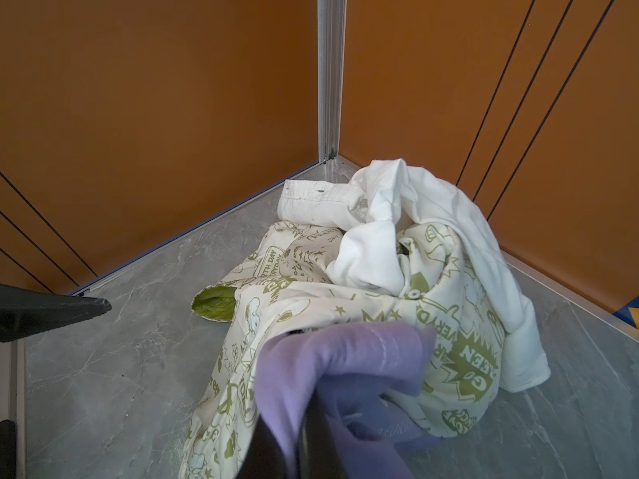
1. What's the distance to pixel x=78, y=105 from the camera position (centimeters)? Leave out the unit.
35.5
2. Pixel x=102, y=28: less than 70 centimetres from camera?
Yes.
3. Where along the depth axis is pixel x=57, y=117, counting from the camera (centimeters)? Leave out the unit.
34.6
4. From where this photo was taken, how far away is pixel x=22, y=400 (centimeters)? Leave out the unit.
33.4
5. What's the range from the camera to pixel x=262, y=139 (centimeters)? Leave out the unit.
60.4
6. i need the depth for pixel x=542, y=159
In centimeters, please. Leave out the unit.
42.8
